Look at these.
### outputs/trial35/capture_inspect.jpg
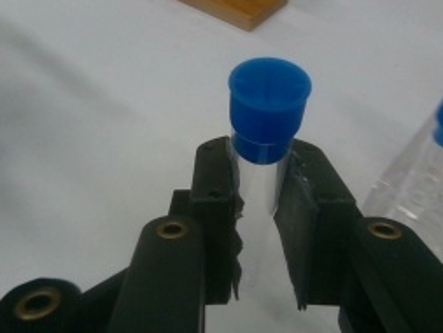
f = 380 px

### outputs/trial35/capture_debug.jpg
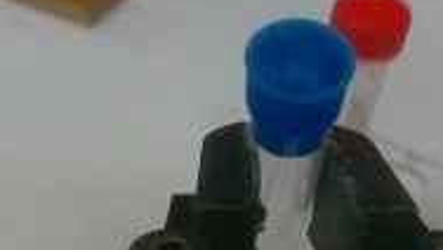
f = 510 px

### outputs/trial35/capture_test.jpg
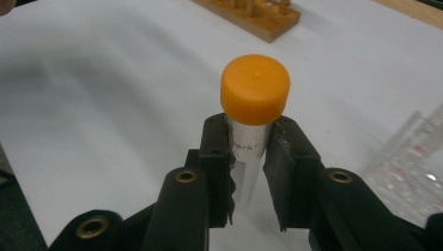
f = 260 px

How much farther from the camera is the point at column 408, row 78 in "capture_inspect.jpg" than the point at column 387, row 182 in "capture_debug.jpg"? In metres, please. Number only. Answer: 0.226
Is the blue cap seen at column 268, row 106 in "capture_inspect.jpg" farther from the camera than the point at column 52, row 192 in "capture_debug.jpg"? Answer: No
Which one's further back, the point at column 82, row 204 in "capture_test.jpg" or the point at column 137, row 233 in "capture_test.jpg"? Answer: point at column 82, row 204 in "capture_test.jpg"
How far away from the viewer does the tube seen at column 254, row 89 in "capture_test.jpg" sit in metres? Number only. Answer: 0.064
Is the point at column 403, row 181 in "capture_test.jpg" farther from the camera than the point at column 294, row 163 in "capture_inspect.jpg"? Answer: Yes
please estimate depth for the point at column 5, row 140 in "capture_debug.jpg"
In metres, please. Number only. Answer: 0.269
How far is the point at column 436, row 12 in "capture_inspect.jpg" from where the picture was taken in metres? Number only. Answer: 0.369
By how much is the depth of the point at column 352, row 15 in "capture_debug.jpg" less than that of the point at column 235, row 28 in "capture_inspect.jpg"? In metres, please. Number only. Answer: 0.214
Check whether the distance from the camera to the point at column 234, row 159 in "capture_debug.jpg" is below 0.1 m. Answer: Yes
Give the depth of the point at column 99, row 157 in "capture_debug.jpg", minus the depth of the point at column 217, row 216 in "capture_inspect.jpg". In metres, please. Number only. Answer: 0.186
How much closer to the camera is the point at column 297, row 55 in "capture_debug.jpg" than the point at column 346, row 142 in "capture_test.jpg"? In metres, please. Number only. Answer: 0.179
